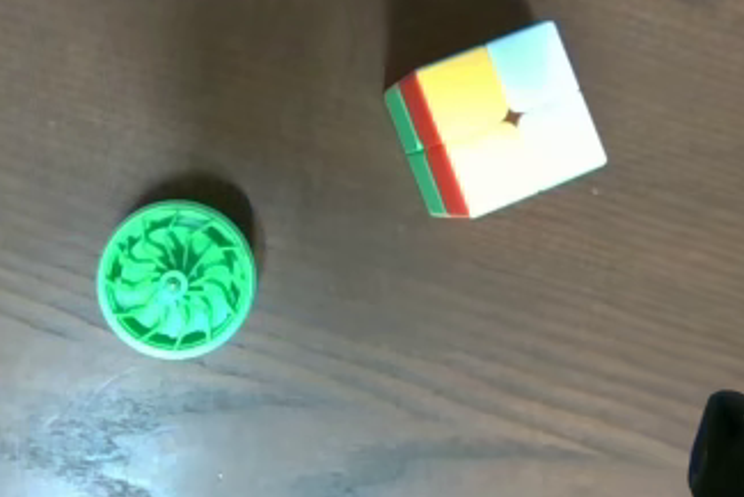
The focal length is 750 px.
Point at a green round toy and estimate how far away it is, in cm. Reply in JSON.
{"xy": [177, 275], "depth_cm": 24.0}
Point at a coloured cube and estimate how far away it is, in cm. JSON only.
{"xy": [497, 120], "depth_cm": 23.1}
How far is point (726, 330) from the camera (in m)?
0.29
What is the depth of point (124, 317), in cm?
24.0
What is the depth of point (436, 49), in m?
0.28
